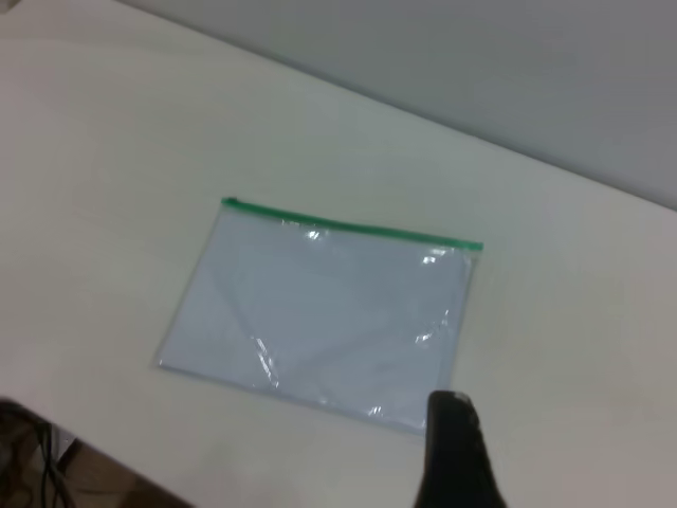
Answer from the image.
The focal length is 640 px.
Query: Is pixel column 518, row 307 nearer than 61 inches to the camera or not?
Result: Yes.
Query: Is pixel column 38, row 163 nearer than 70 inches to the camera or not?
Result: Yes.
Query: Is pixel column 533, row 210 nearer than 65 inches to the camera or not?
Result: Yes.
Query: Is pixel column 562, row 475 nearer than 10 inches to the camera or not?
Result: No.
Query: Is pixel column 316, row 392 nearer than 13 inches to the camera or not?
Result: No.
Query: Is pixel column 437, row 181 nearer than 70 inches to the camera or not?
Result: Yes.
